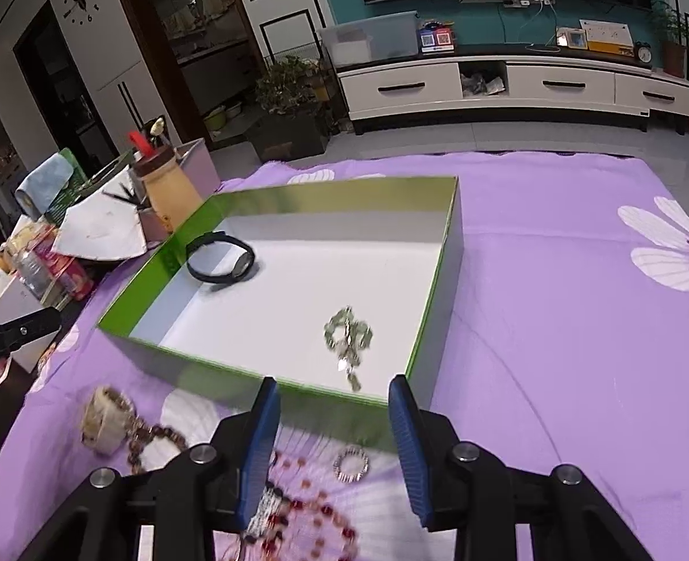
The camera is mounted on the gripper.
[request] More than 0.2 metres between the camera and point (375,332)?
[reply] Yes.
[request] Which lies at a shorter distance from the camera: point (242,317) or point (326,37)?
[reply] Point (242,317).
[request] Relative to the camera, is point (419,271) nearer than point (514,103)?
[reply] Yes.
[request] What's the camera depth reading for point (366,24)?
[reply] 1.373 metres.
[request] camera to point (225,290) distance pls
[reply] 0.362 metres.
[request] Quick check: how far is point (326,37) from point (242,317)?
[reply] 1.695 metres.
